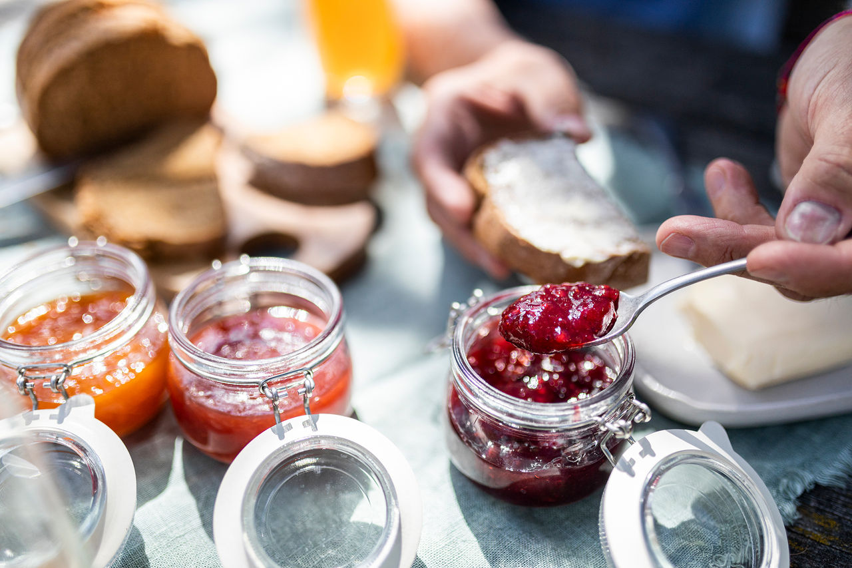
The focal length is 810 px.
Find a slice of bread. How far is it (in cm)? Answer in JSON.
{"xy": [551, 215], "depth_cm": 40.6}
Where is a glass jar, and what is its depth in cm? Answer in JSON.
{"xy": [533, 428], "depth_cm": 31.6}
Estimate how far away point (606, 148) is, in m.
0.559
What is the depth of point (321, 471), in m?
0.324
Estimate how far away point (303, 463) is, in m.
0.324
